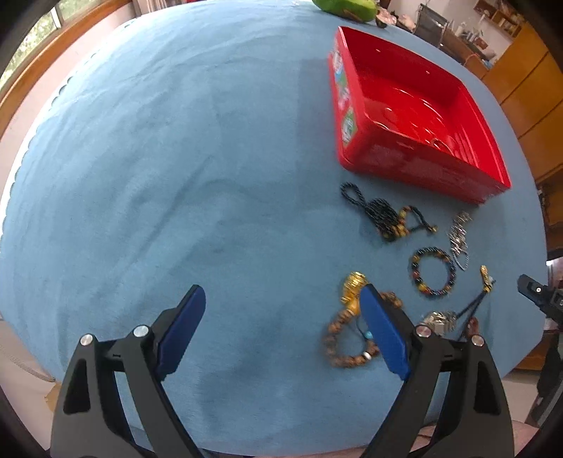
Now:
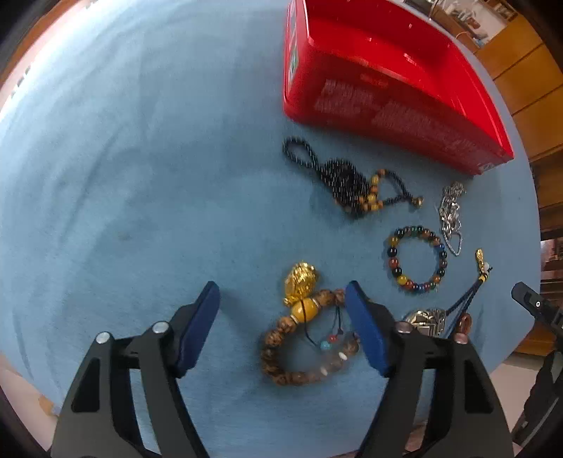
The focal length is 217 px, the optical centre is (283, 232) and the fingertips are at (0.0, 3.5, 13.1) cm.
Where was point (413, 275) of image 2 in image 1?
[430, 283]
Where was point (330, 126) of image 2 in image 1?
[371, 173]
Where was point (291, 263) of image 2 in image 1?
[347, 272]
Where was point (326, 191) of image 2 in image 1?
[369, 221]
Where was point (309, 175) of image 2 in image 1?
[358, 210]
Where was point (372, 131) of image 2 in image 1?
[401, 176]
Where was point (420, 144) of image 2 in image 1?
[436, 184]
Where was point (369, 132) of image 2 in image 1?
[399, 177]
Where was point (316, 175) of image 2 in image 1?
[362, 210]
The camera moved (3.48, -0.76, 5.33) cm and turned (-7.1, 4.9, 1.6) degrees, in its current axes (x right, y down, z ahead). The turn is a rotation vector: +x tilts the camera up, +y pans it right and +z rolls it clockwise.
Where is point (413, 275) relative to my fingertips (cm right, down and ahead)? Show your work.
In image 1: (430, 283)
Lens distortion: too large to triangulate
Depth ≈ 14.5 cm
Right of the camera ≈ 10.2 cm
Down from the camera ≈ 3.4 cm
From the fingertips = (right, down, depth) - fingertips = (10.2, 3.4, 14.5) - (0.0, 3.5, 13.1) = (10.2, -0.1, 1.4) cm
Would the fingertips close on that exact spot? no
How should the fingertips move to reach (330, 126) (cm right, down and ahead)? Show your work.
In image 1: (371, 173)
Lens distortion: too large to triangulate
Depth ≈ 14.2 cm
Right of the camera ≈ 3.4 cm
Down from the camera ≈ -7.7 cm
From the fingertips = (right, down, depth) - fingertips = (3.4, -7.7, 14.2) - (0.0, 3.5, 13.1) = (3.4, -11.2, 1.1) cm
Would the fingertips close on that exact spot? no
